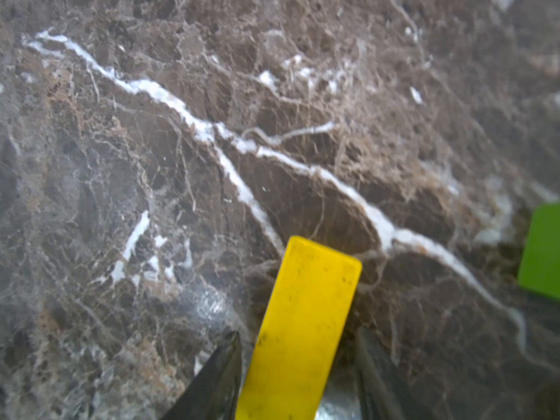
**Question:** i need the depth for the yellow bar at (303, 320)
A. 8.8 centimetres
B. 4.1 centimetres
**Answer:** A

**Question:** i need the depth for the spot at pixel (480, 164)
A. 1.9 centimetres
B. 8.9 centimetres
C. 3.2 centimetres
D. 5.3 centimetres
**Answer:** B

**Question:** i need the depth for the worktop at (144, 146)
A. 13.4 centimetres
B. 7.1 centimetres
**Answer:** A

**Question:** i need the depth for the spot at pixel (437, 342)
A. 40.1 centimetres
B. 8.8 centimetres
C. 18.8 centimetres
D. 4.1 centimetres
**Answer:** B

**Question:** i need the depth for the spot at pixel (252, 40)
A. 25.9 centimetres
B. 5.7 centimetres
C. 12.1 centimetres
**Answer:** C

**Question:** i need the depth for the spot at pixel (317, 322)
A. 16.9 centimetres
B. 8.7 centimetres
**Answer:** B

